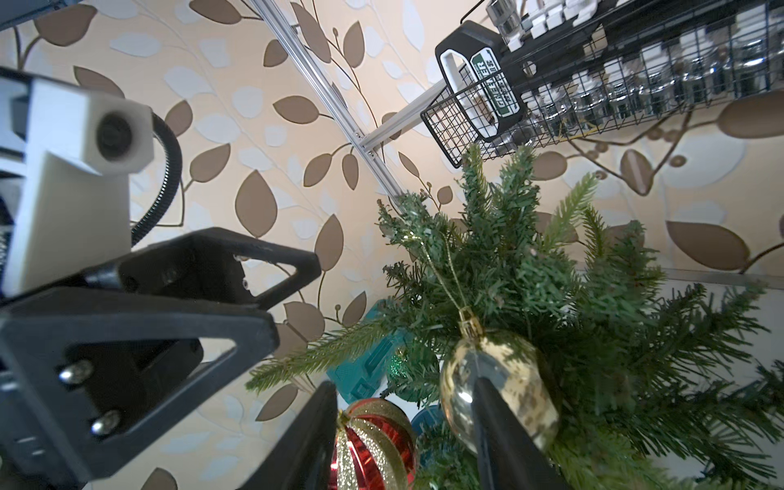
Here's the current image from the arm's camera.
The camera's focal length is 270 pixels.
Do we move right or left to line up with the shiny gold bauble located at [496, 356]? The answer is right.
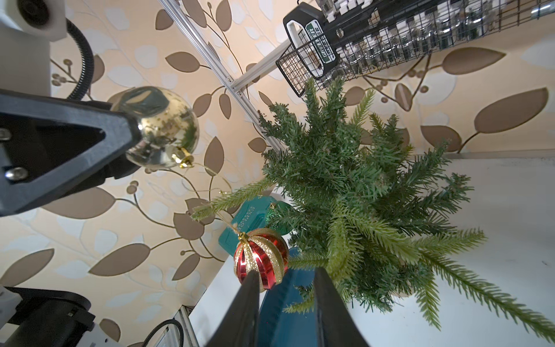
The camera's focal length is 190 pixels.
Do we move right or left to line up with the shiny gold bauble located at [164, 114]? The answer is left.
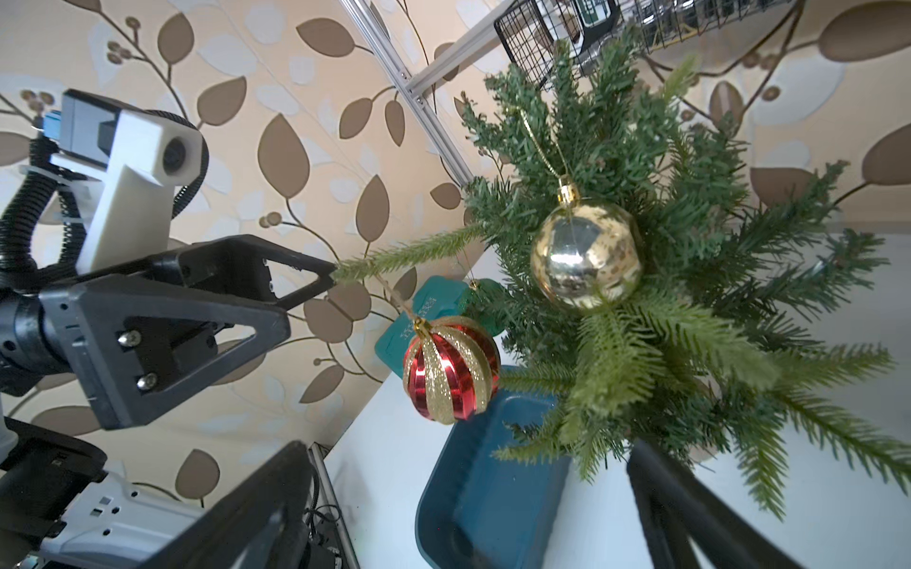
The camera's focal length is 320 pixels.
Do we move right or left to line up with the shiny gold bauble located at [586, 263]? The answer is right.
